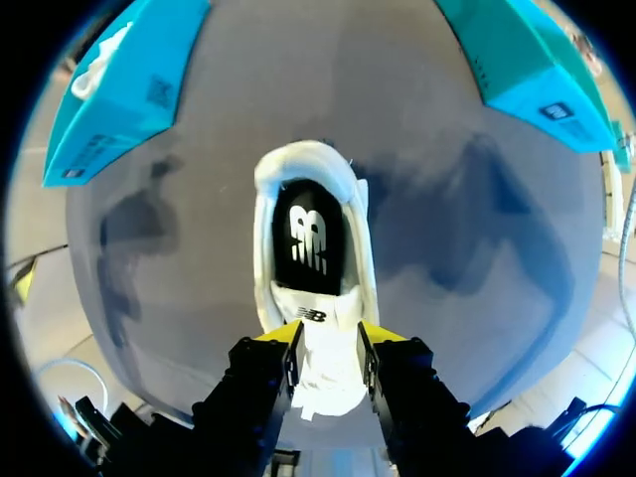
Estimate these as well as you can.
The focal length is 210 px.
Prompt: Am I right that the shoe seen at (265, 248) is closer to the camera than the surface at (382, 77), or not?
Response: Yes

